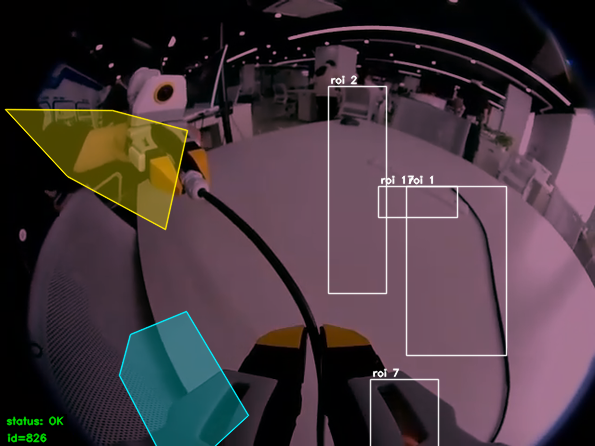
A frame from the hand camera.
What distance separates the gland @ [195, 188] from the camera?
~0.146 m

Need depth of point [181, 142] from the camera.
~0.174 m

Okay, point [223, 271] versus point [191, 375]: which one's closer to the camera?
point [191, 375]

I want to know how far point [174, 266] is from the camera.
~0.243 m

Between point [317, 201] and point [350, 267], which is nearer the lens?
point [350, 267]

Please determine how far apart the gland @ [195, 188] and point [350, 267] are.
~0.204 m

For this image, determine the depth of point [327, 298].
~0.219 m

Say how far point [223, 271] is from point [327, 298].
~0.139 m

